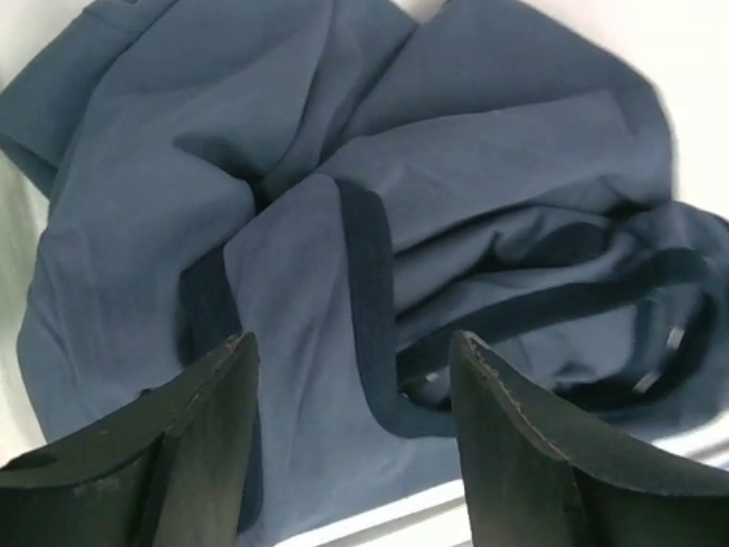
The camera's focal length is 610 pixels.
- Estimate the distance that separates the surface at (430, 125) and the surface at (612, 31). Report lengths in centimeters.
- 15.3 centimetres
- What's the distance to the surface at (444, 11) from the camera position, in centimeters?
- 26.6 centimetres
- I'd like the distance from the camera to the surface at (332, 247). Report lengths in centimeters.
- 20.3 centimetres
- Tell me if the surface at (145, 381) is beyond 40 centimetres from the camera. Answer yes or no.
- no
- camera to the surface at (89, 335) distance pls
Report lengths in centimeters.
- 20.1 centimetres
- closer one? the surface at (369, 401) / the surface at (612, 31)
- the surface at (369, 401)
